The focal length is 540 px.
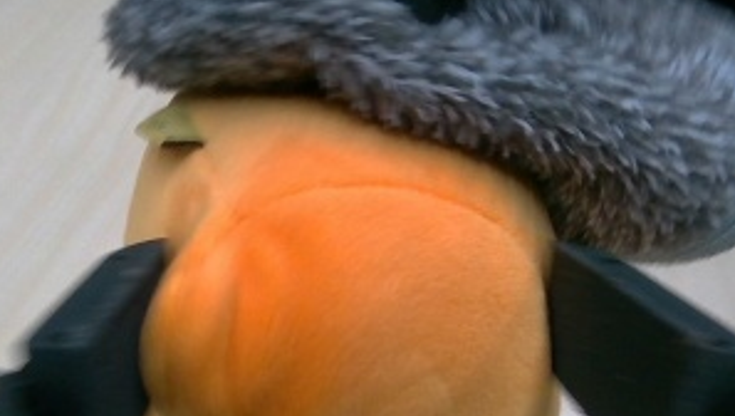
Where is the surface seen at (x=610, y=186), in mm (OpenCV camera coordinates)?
(44, -4, 104)

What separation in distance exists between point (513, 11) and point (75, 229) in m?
0.21

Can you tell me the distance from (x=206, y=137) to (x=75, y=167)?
21.6cm

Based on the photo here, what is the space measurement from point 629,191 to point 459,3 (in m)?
0.05

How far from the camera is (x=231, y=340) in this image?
70 mm

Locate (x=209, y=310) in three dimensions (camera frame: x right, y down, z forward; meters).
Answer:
(-0.022, 0.014, 0.071)

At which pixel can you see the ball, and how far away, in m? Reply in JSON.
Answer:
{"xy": [342, 338], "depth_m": 0.069}

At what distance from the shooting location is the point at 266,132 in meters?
0.10

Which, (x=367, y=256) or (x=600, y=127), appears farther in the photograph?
(x=600, y=127)

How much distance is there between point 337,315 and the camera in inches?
2.75

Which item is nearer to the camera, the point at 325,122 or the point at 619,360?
the point at 619,360

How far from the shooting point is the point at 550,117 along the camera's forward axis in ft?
0.32

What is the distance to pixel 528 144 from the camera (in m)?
0.09

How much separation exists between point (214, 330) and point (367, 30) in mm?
57

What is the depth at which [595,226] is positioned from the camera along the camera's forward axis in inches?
3.93

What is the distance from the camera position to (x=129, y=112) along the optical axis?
0.977 ft

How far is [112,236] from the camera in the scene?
23.2 cm
